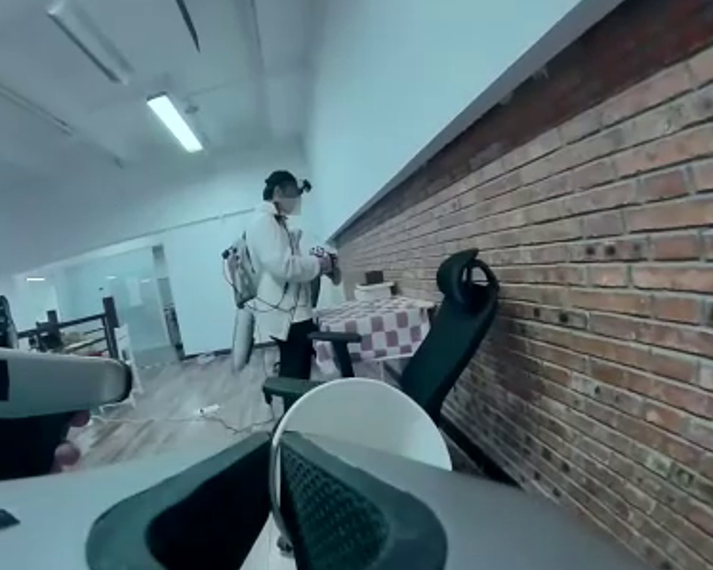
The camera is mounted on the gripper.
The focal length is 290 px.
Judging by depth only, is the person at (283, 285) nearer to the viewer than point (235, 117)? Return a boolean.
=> true
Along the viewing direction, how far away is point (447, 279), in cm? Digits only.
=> 100.6
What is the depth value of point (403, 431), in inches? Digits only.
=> 5.0
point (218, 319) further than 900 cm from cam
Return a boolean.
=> false
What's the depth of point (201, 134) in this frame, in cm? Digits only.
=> 313.6
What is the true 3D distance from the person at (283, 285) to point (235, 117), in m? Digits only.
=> 2.820
